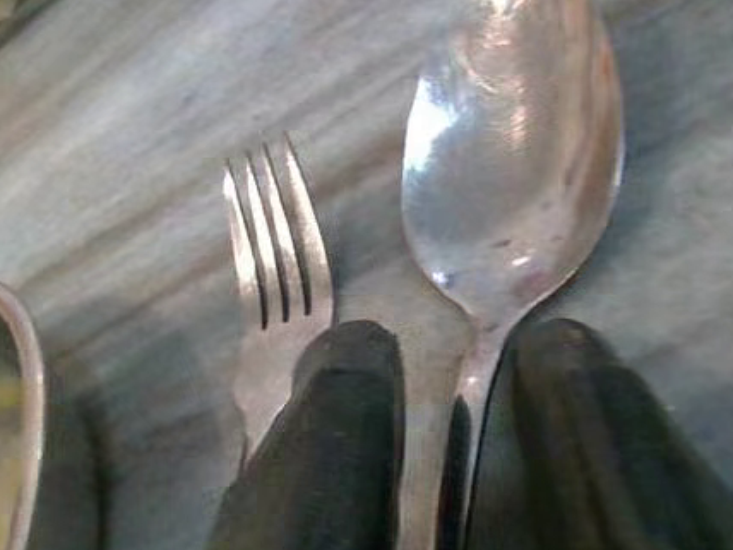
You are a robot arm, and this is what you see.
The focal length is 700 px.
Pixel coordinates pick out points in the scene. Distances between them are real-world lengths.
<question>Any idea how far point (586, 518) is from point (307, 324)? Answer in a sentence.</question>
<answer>They're about 7.5 cm apart.</answer>
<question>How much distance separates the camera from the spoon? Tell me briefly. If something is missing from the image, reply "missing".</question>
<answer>11.7 cm from the camera.</answer>
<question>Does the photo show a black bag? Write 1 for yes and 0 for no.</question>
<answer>0</answer>
